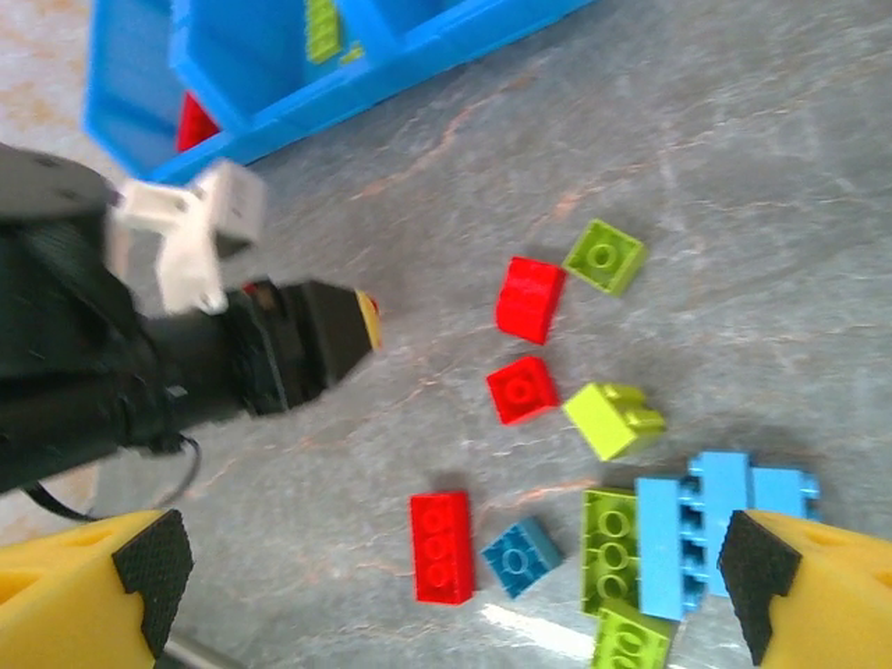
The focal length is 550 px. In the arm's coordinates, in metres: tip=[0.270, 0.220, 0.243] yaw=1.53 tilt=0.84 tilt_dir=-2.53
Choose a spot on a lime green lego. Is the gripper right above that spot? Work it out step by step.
Lime green lego: at (605, 257)
Going straight down, the gripper lands at: (690, 465)
Error right in the image ≈ -0.039 m
Error up in the image ≈ 0.112 m
Image right, in the arm's axes = (cos(yaw), sin(yaw)) = (cos(1.53), sin(1.53)) = (0.041, 0.999)
Image up, in the arm's axes = (-sin(yaw), cos(yaw)) = (-0.999, 0.041)
Move = error right · image right + error up · image up = -0.039 · (0.041, 0.999) + 0.112 · (-0.999, 0.041) = (-0.113, -0.034) m
Target = tip + move = (0.270, 0.220) + (-0.113, -0.034) = (0.157, 0.186) m
Length of the move = √((-0.113)² + (-0.034)²) = 0.118 m
Lined up (within 0.02 m)? 0.118 ≥ 0.02, so no
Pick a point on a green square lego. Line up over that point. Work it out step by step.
Green square lego: at (633, 640)
Going straight down, the gripper lands at: (690, 465)
Error right in the image ≈ -0.034 m
Error up in the image ≈ -0.084 m
Image right, in the arm's axes = (cos(yaw), sin(yaw)) = (cos(1.53), sin(1.53)) = (0.041, 0.999)
Image up, in the arm's axes = (-sin(yaw), cos(yaw)) = (-0.999, 0.041)
Move = error right · image right + error up · image up = -0.034 · (0.041, 0.999) + (-0.084) · (-0.999, 0.041) = (0.083, -0.037) m
Target = tip + move = (0.270, 0.220) + (0.083, -0.037) = (0.353, 0.183) m
Length of the move = √(0.083² + (-0.037)²) = 0.091 m
Lined up before moving (within 0.02 m)? 0.091 ≥ 0.02, so no
